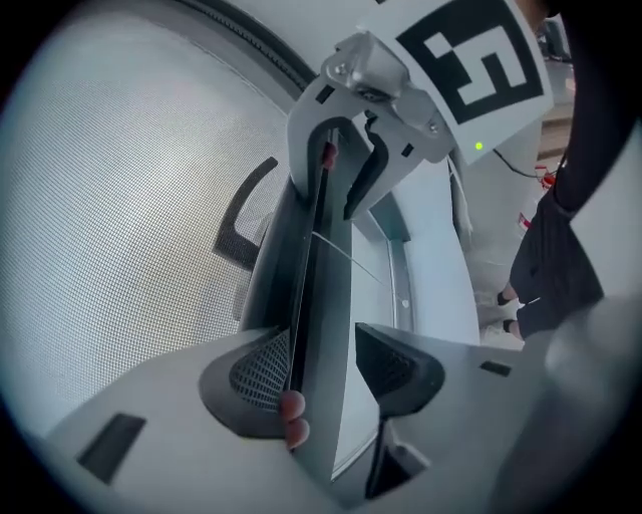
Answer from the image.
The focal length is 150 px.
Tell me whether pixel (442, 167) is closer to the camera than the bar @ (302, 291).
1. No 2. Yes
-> 1. No
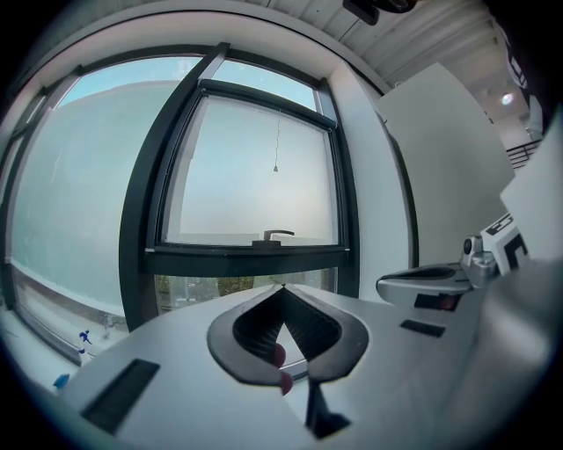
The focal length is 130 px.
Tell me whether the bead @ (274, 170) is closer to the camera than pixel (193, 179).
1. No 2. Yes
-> 1. No
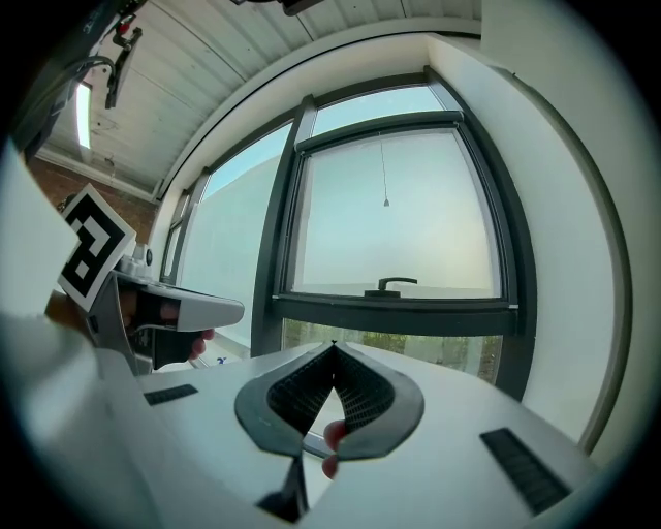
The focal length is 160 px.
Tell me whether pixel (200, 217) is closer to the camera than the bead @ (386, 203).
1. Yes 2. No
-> 2. No
